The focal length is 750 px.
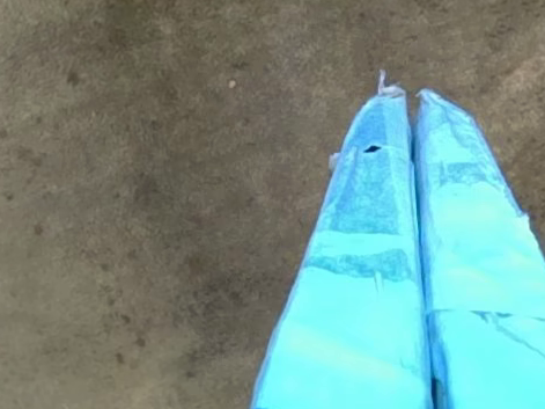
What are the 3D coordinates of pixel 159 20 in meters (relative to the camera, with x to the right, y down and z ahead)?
(-0.076, -0.124, 0.503)

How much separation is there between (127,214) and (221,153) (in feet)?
0.266

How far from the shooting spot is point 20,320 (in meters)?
0.571

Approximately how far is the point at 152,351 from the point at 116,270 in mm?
67

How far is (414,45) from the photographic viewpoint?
0.491m

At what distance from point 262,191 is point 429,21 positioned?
164 mm

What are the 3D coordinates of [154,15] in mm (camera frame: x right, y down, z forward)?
(-79, -127, 503)

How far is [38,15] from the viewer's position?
1.675 ft

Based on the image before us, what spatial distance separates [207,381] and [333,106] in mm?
226

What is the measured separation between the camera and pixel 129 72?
0.514 m

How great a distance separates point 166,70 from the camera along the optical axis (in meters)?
0.511

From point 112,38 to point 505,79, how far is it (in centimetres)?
26.7

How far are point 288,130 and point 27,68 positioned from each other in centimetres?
18.3

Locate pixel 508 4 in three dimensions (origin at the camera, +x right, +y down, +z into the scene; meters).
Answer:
(0.157, -0.133, 0.478)

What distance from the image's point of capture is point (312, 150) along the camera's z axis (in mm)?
516

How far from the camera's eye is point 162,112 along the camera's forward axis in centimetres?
51.9

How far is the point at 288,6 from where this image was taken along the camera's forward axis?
49.2 centimetres

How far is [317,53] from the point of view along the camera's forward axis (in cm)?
49.9
